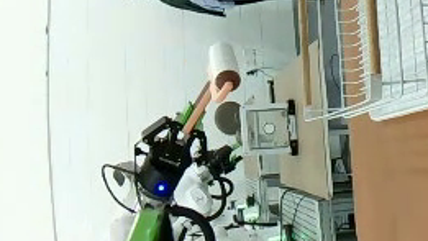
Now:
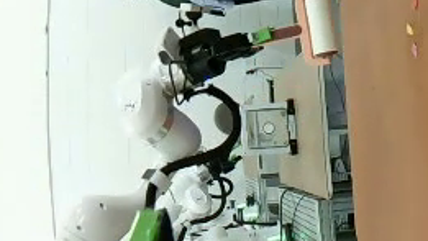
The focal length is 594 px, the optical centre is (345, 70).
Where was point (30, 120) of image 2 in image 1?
[30, 120]
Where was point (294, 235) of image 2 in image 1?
[294, 235]
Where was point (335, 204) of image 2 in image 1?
[336, 204]
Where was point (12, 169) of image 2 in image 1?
[12, 169]
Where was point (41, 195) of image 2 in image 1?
[42, 196]
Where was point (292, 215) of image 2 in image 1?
[292, 216]
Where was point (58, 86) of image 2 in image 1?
[58, 86]
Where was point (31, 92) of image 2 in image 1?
[32, 92]
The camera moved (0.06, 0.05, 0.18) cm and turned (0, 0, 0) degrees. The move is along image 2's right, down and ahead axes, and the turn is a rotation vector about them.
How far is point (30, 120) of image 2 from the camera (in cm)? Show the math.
In image 1: (30, 120)
Lens distortion: too large to triangulate
Depth by eye ≈ 350.2 cm
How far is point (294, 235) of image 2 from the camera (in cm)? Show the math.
In image 1: (294, 235)
Lens distortion: too large to triangulate
Depth by eye ≈ 251.7 cm
